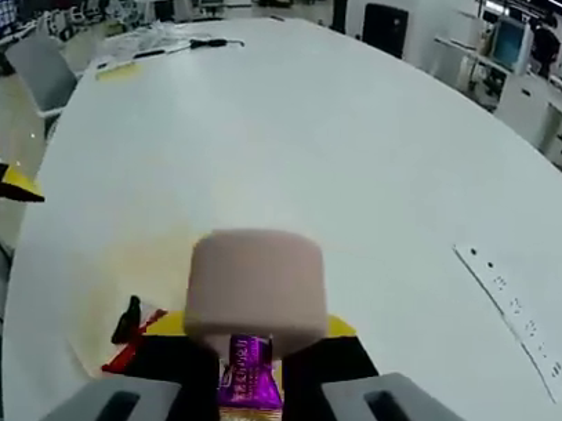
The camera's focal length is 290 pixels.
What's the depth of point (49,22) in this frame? 361.2 centimeters.
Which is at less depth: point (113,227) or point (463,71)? Point (113,227).
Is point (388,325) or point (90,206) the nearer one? Point (388,325).
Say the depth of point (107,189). 37.6 centimeters.
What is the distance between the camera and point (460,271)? 32.5 centimeters.
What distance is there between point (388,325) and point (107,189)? 41.0 centimeters.
